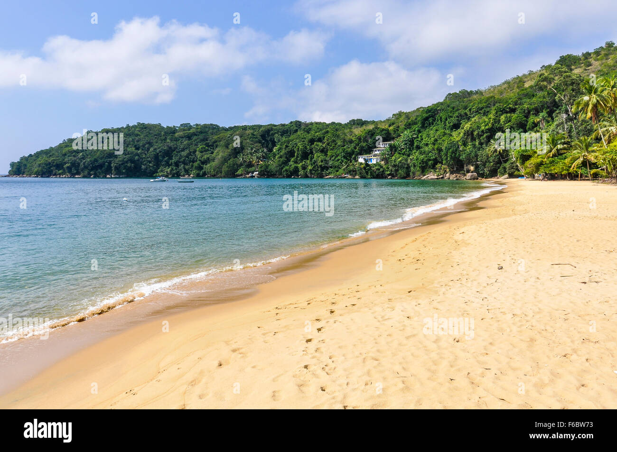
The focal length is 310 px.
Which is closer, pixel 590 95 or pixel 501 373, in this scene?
pixel 501 373

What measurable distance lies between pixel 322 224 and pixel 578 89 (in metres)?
90.5

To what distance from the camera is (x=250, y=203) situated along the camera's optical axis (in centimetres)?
3906

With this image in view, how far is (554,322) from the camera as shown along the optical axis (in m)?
5.59

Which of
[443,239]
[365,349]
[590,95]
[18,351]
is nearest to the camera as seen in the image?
[365,349]

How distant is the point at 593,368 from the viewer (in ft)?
13.8

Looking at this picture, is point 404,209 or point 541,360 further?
point 404,209

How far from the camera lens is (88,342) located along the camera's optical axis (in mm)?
6957

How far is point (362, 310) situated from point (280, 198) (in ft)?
133

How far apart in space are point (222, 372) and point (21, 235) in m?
21.9

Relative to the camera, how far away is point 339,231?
19.6 meters

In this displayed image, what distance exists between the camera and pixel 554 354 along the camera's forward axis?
4.63 metres

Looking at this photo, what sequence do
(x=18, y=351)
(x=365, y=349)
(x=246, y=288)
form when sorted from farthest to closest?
(x=246, y=288), (x=18, y=351), (x=365, y=349)

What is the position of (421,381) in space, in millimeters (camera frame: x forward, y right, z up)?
(4156, 1491, -2059)

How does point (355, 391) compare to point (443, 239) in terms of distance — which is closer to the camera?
point (355, 391)

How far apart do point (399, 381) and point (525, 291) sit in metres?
4.79

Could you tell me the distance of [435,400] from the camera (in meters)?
3.75

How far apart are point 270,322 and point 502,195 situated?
119ft

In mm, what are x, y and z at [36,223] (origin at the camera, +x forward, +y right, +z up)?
(23906, -20707, 181)

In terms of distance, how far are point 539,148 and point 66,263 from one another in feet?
244

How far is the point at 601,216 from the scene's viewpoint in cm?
1586

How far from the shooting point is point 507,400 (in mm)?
3668

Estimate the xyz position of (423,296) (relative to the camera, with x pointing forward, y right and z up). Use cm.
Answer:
(762, 278, -170)
